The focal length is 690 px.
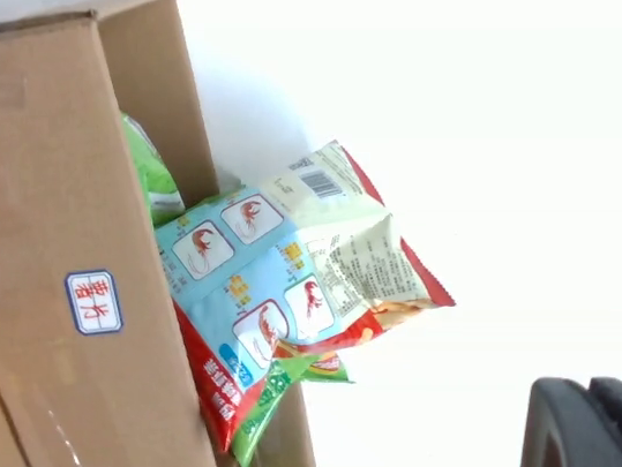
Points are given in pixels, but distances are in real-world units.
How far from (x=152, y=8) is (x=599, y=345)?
1.554 feet

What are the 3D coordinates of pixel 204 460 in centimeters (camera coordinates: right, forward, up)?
(-6.2, 40.8, -13.4)

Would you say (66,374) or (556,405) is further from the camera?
(66,374)

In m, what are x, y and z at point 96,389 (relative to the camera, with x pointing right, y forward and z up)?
(-0.117, 0.380, -0.085)

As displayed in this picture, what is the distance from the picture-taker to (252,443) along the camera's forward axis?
477 mm

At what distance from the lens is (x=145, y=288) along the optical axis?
1.164 ft

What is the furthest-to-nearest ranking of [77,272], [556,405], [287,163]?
[287,163]
[77,272]
[556,405]

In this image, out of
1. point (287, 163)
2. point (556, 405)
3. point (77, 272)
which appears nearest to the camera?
point (556, 405)

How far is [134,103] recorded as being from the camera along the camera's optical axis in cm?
51.1

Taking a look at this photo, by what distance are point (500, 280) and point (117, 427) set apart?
13.89 inches

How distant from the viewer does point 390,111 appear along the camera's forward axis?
54.5 cm

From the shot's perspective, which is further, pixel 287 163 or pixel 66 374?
pixel 287 163

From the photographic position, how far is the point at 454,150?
0.56m

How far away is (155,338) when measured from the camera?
1.206ft

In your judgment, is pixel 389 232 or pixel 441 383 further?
pixel 441 383

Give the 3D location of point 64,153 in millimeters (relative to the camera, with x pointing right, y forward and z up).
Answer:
(-114, 326, 37)

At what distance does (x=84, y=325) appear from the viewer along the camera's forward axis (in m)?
0.36

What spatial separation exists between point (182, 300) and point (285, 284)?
2.37 inches

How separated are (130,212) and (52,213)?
1.46 inches

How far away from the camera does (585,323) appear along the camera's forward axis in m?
0.62

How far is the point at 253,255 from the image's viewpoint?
41.3 centimetres

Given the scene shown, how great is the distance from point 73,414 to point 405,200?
309 millimetres

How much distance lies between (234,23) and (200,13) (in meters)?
0.03
